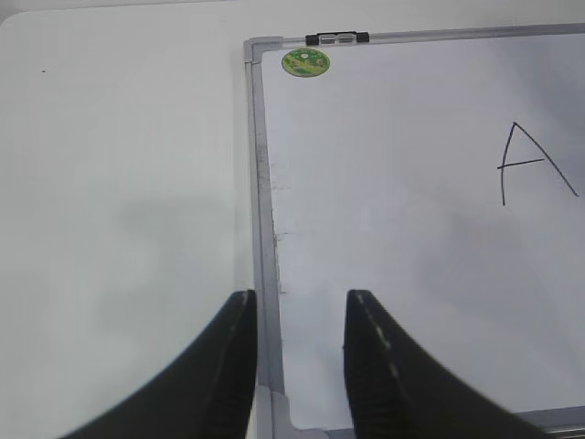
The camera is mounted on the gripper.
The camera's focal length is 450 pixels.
The forward distance from the fingertips along the gripper's axis to the green sticker at pixel 305,63 is 445mm.
To center the green sticker at pixel 305,63 on the tool axis, the gripper moves 9mm right and 41mm up.
